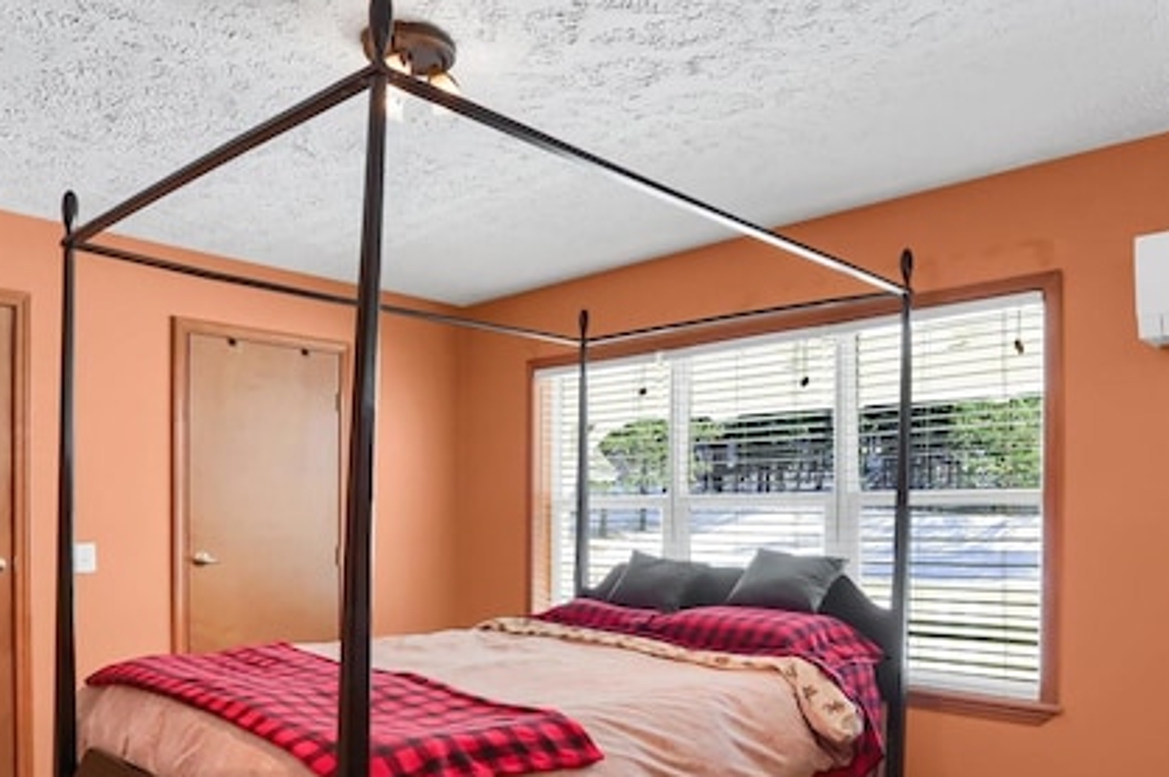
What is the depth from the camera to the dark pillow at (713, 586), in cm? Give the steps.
Edges: (684, 607), (743, 570)
True span across the line of sight ≈ 29.1 cm
Span in pixels = √((743 - 684)² + (607 - 570)²) = 70 px
Focal length ≈ 930 px
Depth = focal length · true span / span in pixels = 930 · 29.1 / 70 = 386.6 cm
